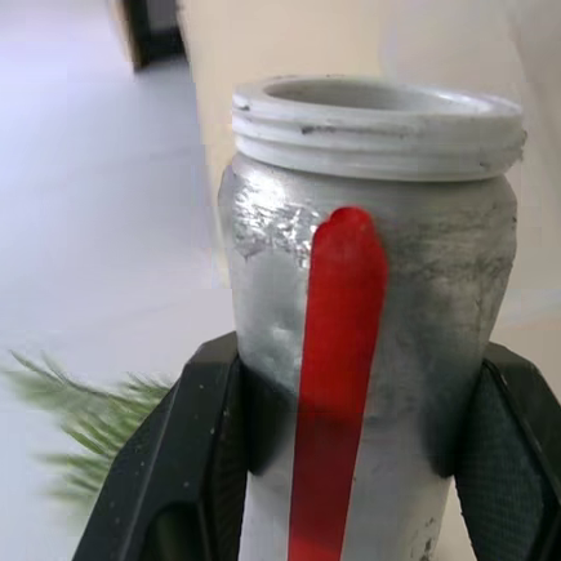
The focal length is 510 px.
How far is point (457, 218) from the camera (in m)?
0.063
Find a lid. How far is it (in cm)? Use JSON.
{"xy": [356, 128], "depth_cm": 5.7}
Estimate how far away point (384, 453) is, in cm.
7.3
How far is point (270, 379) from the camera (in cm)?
7.3
